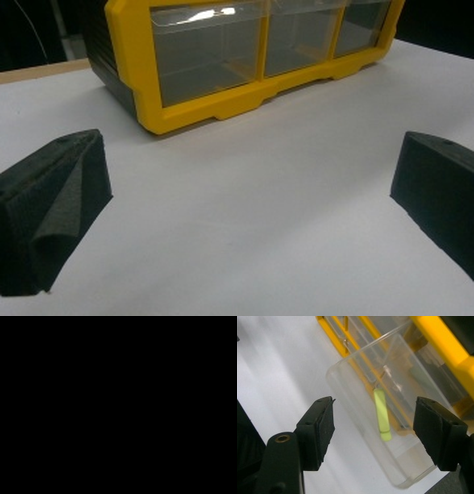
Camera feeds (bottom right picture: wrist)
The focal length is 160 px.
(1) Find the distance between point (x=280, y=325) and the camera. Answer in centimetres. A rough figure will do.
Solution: roughly 46 cm
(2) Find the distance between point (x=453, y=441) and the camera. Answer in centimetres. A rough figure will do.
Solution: roughly 7 cm
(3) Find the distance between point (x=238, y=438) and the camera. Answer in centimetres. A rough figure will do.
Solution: roughly 46 cm
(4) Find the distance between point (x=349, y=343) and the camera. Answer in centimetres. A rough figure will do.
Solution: roughly 36 cm
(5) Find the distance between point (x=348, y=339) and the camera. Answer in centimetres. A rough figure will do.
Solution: roughly 35 cm
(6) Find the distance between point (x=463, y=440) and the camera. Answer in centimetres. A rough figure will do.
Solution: roughly 7 cm
